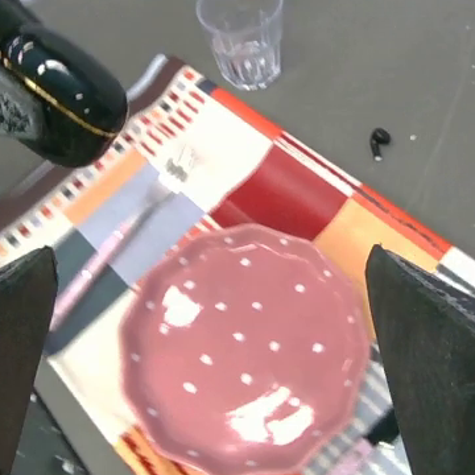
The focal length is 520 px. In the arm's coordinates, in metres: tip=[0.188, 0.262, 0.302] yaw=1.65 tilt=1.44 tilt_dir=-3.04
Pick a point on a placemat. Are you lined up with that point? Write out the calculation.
Placemat: at (259, 176)
Spot straight below the gripper: (285, 416)
Offset right in the image ≈ -0.011 m
Offset up in the image ≈ 0.213 m
Image right, in the arm's axes = (cos(yaw), sin(yaw)) = (cos(1.65), sin(1.65)) = (-0.079, 0.997)
Image up, in the arm's axes = (-sin(yaw), cos(yaw)) = (-0.997, -0.079)
Move = offset right × image right + offset up × image up = -0.011 × (-0.079, 0.997) + 0.213 × (-0.997, -0.079) = (-0.211, -0.028) m
New position = tip + move = (0.188, 0.262) + (-0.211, -0.028) = (-0.023, 0.234) m
Distance to move = √((-0.211)² + (-0.028)²) = 0.213 m
Lined up (within 0.02 m)? 0.213 ≥ 0.02, so no
